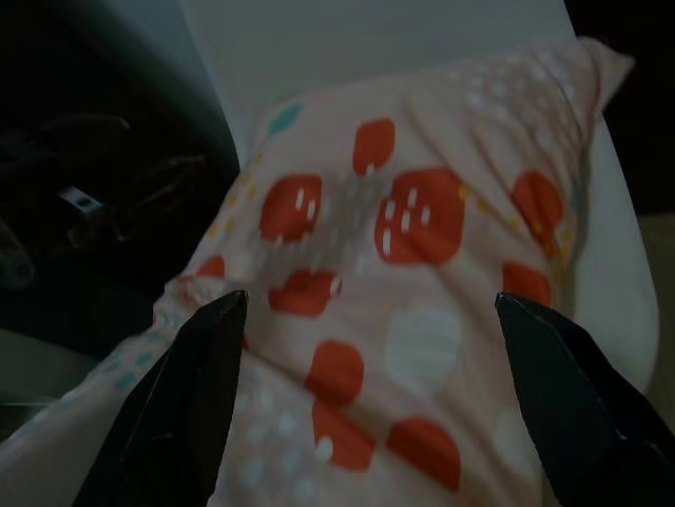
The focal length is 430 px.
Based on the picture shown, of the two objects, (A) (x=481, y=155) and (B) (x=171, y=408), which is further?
(A) (x=481, y=155)

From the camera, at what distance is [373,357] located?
0.29 meters

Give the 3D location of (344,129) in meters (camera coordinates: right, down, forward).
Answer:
(0.007, -0.122, 0.436)

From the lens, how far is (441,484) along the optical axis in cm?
23.9

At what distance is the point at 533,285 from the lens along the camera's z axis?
308 mm

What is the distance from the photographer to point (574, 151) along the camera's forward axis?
384 millimetres

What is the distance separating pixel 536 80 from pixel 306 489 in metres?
0.41

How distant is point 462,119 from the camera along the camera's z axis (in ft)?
1.29

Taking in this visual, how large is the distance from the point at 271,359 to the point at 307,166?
202mm

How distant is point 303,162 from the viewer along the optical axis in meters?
0.43

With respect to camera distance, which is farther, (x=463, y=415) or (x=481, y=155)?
(x=481, y=155)

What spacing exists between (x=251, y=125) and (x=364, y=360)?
14.29 inches

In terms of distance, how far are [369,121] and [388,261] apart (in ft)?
0.55

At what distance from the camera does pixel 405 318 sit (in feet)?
0.98

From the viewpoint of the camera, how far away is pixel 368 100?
1.465 feet

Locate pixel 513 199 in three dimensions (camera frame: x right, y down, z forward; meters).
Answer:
(0.144, -0.041, 0.350)

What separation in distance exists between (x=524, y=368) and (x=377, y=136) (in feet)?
1.12

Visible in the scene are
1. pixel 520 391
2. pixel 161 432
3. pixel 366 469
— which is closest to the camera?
pixel 161 432

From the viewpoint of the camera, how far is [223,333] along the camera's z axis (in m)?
0.09

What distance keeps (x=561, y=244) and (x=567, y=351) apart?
0.30 metres

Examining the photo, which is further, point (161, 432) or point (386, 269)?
point (386, 269)

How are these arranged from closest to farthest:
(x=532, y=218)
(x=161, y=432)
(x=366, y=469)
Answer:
(x=161, y=432) < (x=366, y=469) < (x=532, y=218)

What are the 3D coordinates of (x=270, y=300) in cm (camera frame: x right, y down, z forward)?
(-5.5, 4.2, 35.1)
